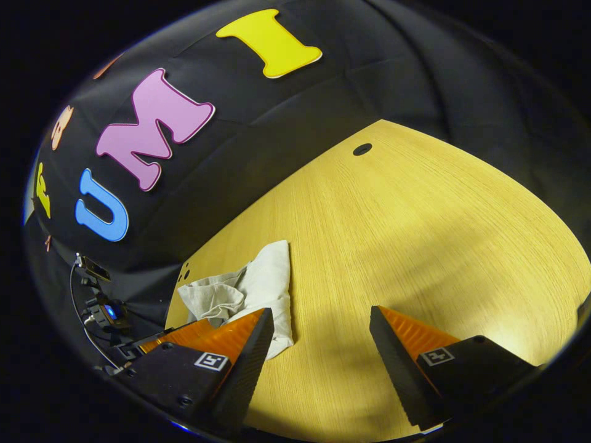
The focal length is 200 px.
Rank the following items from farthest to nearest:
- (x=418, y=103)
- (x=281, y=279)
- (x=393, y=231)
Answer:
(x=418, y=103)
(x=281, y=279)
(x=393, y=231)

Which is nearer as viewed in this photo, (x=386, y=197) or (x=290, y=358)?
(x=290, y=358)

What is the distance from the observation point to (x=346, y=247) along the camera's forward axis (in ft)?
0.96

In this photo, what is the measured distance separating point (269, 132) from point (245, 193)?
0.25 m

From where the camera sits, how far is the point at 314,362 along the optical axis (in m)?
0.19

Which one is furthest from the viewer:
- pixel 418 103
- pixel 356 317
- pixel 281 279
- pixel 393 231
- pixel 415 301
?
pixel 418 103

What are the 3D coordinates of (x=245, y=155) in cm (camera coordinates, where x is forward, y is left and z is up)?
(55.1, 15.4, 22.2)

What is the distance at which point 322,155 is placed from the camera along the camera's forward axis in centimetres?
59.5

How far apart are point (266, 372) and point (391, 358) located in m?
0.25

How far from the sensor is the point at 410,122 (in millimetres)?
507

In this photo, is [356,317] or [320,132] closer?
[356,317]

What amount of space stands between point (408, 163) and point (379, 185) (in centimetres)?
8.3

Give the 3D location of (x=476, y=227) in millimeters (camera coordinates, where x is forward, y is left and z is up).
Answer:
(160, -213, -6)

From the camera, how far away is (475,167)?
0.20m

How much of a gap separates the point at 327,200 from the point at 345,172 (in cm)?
10.1

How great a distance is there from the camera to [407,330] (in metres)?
0.09

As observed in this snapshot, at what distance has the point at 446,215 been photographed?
0.665 ft

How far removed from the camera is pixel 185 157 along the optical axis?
499 mm

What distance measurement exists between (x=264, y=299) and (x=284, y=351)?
0.335 feet

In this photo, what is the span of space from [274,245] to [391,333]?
318mm

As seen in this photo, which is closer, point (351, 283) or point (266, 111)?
point (351, 283)

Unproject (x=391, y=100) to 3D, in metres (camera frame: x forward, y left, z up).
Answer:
(0.473, -0.298, 0.455)

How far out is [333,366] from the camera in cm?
17.3
